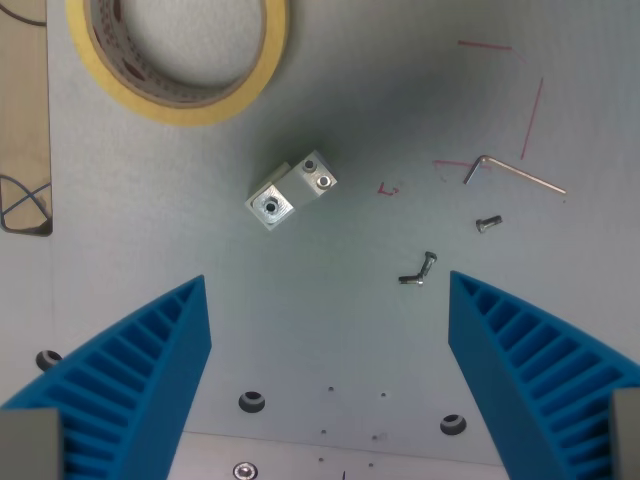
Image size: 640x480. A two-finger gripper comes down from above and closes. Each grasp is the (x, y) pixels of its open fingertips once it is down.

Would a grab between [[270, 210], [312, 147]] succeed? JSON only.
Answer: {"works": false, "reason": "too_narrow"}

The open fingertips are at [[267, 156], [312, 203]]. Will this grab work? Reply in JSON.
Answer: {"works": true}

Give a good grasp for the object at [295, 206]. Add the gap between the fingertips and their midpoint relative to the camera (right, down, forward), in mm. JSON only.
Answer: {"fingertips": [[264, 150], [316, 208]], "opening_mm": 45, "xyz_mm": [-17, -43, 350]}

